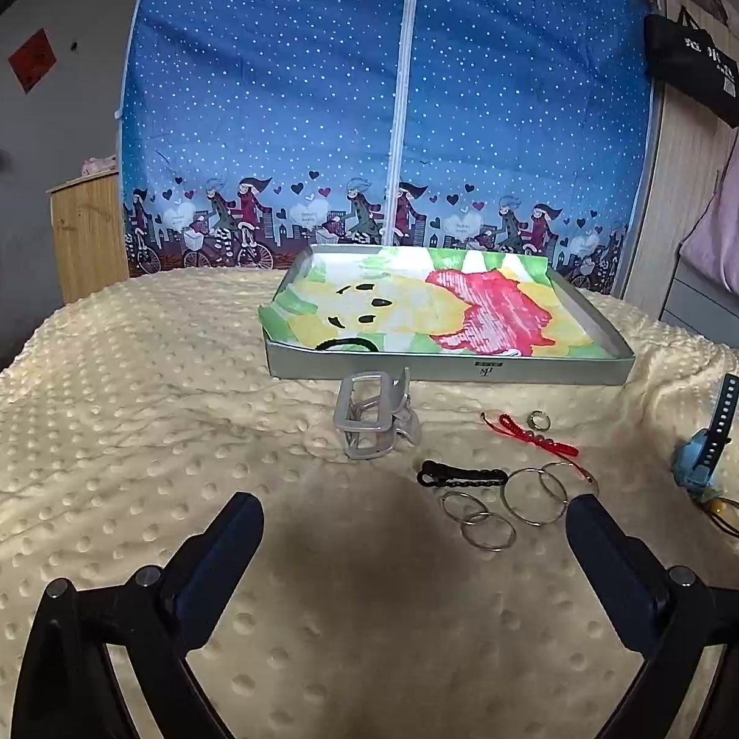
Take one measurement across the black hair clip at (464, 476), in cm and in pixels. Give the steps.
Actual size ≈ 6.0 cm
Edge pixels: (416, 472), (507, 481)
Apparent size = √((507 − 416)² + (481 − 472)²) = 91 px
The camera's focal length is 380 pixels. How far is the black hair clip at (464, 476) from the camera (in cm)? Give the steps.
Depth = focal length × actual size / apparent size = 380 × 6.0 / 91 = 25.1 cm
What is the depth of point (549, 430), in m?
0.299
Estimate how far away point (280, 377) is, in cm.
29.8
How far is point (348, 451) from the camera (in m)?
0.235
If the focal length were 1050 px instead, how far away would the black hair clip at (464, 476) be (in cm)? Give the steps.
Depth = focal length × actual size / apparent size = 1050 × 6.0 / 91 = 69.2 cm
